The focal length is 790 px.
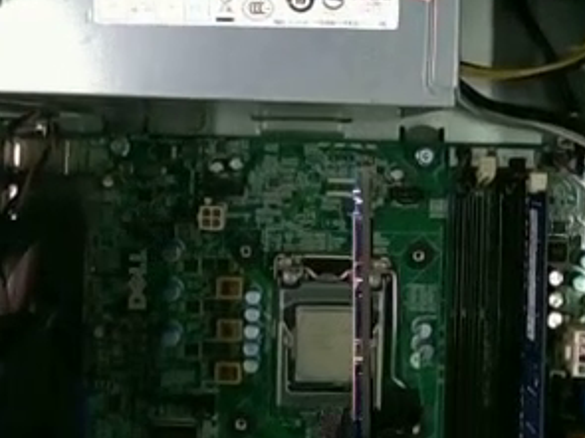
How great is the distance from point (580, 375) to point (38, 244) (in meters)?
0.220

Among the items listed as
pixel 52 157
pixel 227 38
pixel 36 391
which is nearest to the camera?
pixel 227 38

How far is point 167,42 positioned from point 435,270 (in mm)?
187

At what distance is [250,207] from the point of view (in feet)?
1.123

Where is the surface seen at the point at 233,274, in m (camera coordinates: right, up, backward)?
(-0.025, -0.023, -0.344)

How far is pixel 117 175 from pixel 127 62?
149mm

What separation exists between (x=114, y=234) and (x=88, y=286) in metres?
0.025

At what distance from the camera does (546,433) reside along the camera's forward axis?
0.331 m

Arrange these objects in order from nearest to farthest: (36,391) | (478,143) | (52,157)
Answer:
(36,391) < (52,157) < (478,143)

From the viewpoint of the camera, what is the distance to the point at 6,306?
0.786 ft

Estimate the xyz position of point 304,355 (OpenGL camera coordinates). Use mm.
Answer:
(5, -57, -342)

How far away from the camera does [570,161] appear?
0.336 meters

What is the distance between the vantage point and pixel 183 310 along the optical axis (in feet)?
1.138

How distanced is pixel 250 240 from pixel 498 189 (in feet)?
0.358

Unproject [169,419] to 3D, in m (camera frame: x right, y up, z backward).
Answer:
(-0.053, -0.086, -0.351)

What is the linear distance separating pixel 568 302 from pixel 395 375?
0.080 metres

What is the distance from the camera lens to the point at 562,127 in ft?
1.092

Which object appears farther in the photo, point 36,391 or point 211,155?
point 211,155

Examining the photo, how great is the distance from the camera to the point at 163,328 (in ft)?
1.138

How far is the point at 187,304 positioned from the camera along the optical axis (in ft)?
1.136

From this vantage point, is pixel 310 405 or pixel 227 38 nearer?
pixel 227 38

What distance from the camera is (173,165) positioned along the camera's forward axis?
0.341 metres

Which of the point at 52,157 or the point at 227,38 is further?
the point at 52,157
